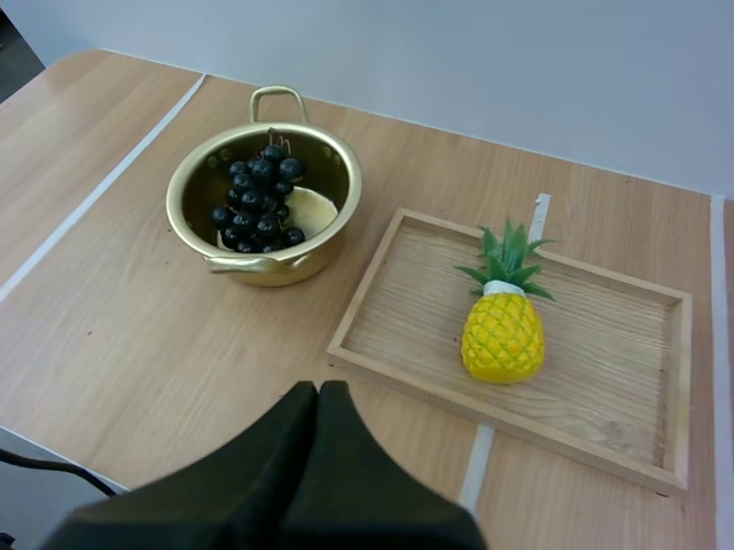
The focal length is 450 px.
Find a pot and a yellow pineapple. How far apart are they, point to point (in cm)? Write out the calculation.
Pot: at (325, 199), depth ≈ 44.4 cm
Yellow pineapple: at (502, 329), depth ≈ 30.4 cm
Difference in the image plane ≈ 17.7 cm
Depth difference = 44.4 − 30.4 = 14.0 cm
Total distance = √(difference in the image plane² + depth difference²) = √(17.7² + 14.0²) = 22.6 cm
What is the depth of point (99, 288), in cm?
40.6
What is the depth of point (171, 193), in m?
0.373
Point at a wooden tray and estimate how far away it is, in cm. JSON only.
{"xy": [604, 403], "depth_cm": 33.2}
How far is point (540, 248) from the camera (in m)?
0.419
